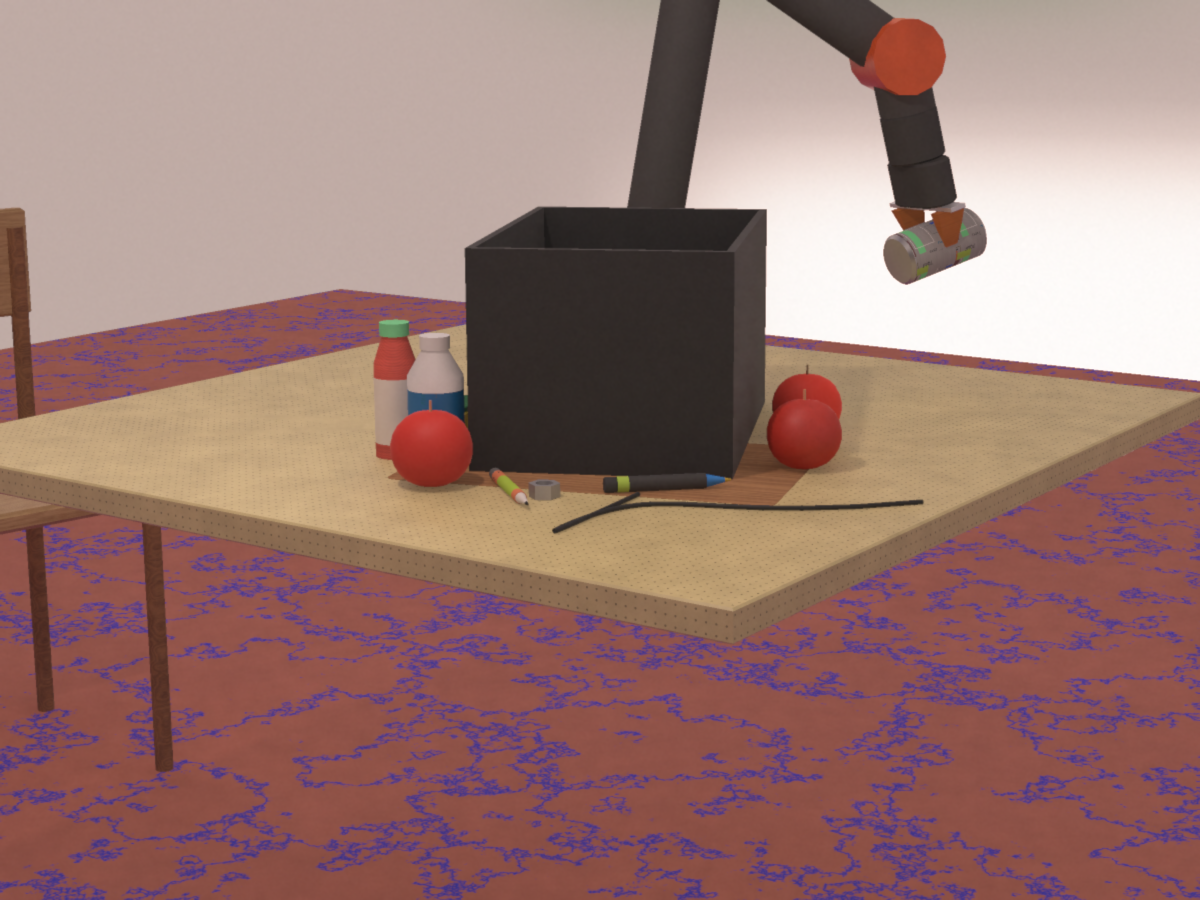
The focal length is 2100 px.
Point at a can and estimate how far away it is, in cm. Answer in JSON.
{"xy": [930, 251], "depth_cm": 262.1}
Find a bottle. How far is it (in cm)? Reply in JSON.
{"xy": [391, 382], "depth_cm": 209.5}
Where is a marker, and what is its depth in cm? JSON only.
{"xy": [660, 482], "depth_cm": 197.0}
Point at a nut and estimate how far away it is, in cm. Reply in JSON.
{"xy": [544, 489], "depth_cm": 194.3}
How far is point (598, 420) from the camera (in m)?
2.029
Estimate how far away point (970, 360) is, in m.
6.757
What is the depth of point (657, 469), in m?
2.031
